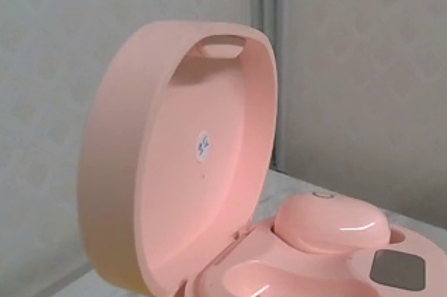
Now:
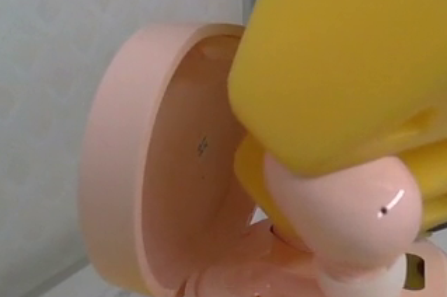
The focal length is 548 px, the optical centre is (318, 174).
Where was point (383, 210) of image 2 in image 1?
moved
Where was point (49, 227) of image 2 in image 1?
[63, 229]
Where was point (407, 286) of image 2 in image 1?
moved
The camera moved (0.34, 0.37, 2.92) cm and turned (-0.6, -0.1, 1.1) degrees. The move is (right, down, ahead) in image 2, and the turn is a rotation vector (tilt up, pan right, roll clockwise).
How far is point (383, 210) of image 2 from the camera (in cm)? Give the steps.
Same point in image 1: it moved, so can't triangulate
Depth ~ 5.8 cm
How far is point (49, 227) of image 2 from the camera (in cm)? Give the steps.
Same point in image 1: (63, 229)
Lens distortion: small
Without the rotation = (63, 229) rotated by (0.6, 0.1, -1.1) degrees = (65, 228)
Shift in x = 65 - 49 = 16 px
Pixels from centre = 65 - 318 = -253 px
Depth = (focal length * move right - pixels from centre * move ahead) / shift = (548 * 0.34 - (-253) * 2.92) / 16 = (186.32 - (-738.76)) / 16 = 925.08 / 16 = 57.8 cm
